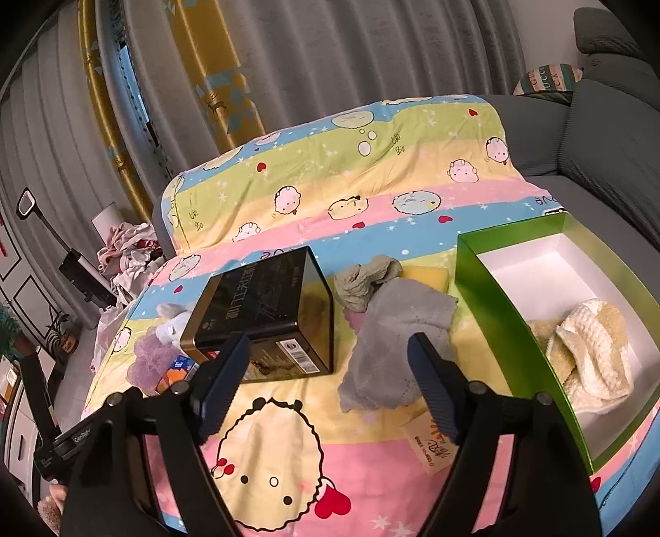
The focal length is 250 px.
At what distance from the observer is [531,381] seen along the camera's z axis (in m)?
0.139

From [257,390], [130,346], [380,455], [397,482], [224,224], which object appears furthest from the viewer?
[224,224]

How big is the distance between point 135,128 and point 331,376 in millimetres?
1292

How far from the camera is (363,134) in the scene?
1.817 feet

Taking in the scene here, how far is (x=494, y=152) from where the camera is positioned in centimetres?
50.1

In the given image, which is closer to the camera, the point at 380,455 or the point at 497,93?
the point at 380,455

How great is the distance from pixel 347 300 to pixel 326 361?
73 millimetres

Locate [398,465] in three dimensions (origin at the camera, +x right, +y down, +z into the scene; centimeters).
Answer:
(5.6, 16.4, 16.2)

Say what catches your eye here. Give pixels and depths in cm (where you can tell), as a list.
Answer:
- cartoon-print sheet [288,454]: 19.5 cm
- grey cloth [391,329]: 22.5 cm
- beige towel [590,363]
- green box [494,314]: 20.0 cm
- dark tin [263,314]: 22.2 cm

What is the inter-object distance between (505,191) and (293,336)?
1.730ft

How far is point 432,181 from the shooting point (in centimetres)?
53.8

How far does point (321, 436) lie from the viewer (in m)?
0.205

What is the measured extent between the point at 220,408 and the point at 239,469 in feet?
0.642

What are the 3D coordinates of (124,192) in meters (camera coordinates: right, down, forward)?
(-1.096, -0.409, 0.956)

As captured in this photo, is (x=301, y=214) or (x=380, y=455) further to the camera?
(x=301, y=214)

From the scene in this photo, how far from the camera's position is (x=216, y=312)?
24.9 centimetres

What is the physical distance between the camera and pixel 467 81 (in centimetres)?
79.2

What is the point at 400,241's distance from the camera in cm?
40.4
